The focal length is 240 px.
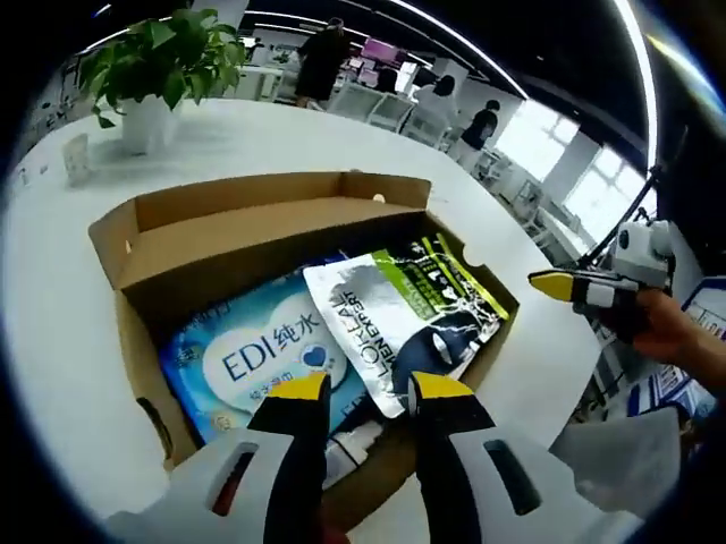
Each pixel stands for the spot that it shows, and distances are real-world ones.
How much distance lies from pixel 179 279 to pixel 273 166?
1.122ft

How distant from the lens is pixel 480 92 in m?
4.761

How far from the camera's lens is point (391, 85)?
2.117 m

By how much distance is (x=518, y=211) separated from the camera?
13.693 feet

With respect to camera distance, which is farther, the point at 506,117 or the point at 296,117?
the point at 506,117

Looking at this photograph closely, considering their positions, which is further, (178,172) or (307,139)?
(307,139)

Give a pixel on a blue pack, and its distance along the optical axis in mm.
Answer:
[255, 357], 139 mm

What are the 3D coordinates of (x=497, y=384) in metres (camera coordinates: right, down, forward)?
(0.158, 0.145, 0.248)

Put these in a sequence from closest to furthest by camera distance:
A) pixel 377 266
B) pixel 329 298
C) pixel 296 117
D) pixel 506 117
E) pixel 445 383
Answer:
pixel 445 383 < pixel 329 298 < pixel 377 266 < pixel 296 117 < pixel 506 117

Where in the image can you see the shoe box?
(244, 227)

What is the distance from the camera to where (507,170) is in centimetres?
411.2

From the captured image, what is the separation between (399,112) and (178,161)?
2.566 meters

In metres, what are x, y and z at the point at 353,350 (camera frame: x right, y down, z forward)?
(-0.012, 0.051, 0.147)

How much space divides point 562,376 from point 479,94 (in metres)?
7.246

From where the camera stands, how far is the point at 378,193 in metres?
0.311

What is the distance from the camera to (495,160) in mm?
3924

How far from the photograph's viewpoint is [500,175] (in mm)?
4162

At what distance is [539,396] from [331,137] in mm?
760

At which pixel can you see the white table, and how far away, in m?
[227, 130], 0.428 m

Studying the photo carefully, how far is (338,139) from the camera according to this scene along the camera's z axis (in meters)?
0.609
